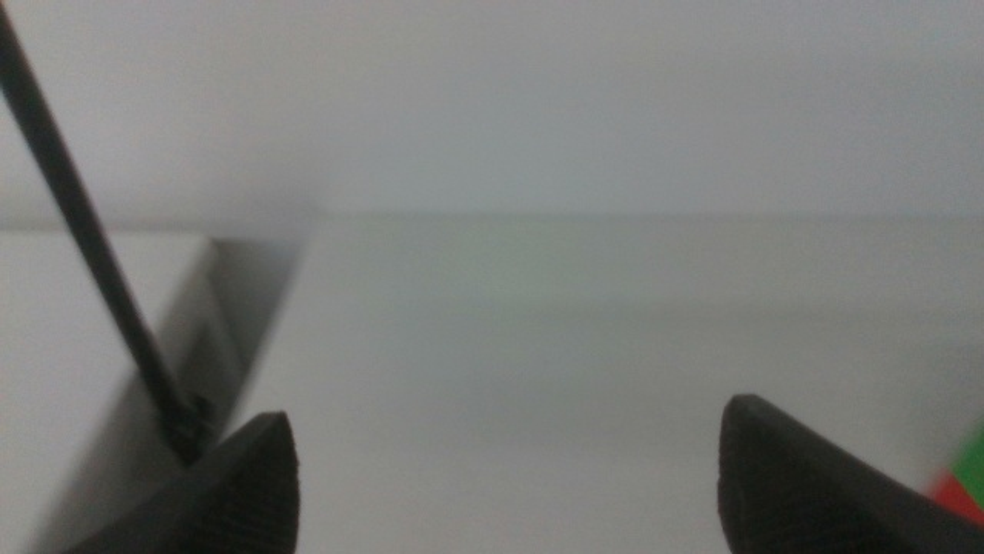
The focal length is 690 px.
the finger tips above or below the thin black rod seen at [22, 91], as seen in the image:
Below.
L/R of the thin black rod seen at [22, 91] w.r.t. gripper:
Left.
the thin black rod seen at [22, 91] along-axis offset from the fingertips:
32 centimeters.
